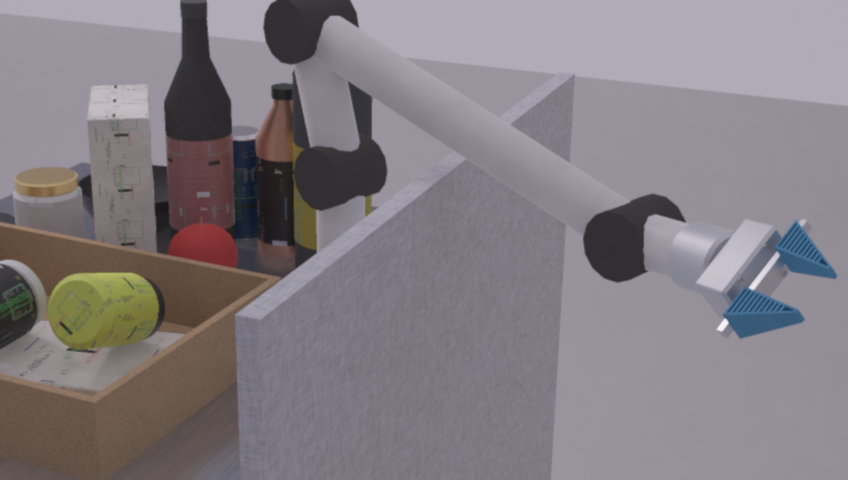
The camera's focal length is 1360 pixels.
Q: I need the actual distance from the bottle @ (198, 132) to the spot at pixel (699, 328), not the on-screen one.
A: approx. 2.25m
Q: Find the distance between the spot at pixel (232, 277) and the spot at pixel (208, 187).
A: approx. 0.21m
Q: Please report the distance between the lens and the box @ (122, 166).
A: approx. 1.42m
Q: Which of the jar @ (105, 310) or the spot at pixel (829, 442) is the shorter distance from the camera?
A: the jar @ (105, 310)
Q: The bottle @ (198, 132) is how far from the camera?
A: approx. 1.52m
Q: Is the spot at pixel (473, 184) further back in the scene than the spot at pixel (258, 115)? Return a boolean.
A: false
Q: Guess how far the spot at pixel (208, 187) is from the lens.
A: approx. 1.55m
